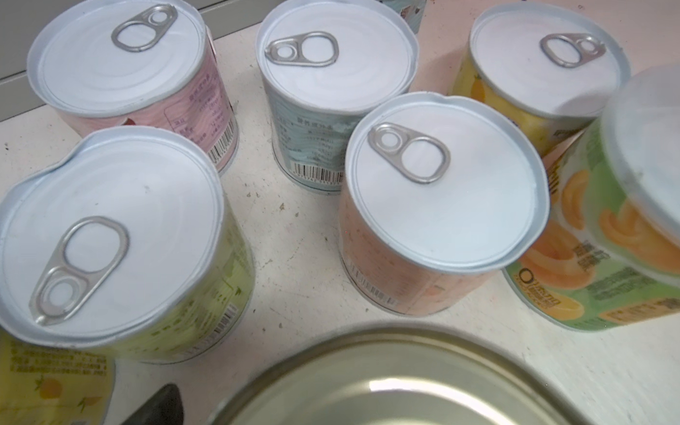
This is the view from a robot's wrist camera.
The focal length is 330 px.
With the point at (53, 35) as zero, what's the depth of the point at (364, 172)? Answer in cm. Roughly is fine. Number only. -2
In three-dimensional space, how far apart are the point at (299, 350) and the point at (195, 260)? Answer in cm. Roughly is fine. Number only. 7
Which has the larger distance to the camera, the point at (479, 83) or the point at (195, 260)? point at (479, 83)
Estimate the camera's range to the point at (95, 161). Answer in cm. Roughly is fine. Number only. 12
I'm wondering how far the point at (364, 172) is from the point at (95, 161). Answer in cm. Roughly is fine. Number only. 10
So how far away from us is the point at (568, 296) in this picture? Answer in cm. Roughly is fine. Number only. 14
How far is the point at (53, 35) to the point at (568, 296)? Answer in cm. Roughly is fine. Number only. 25
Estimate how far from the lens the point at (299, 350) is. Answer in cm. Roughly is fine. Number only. 15
